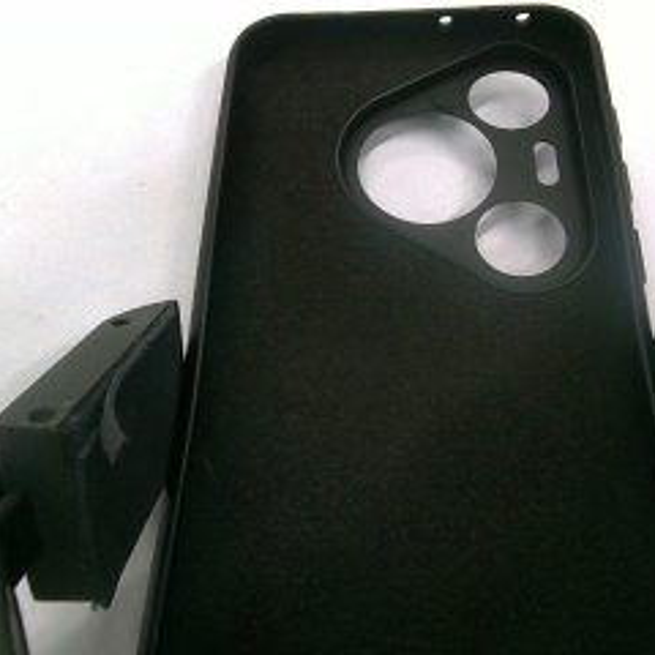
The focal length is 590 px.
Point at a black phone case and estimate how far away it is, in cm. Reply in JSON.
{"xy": [429, 500], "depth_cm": 8.0}
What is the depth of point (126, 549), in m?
0.071
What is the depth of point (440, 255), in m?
0.102
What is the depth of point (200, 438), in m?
0.084
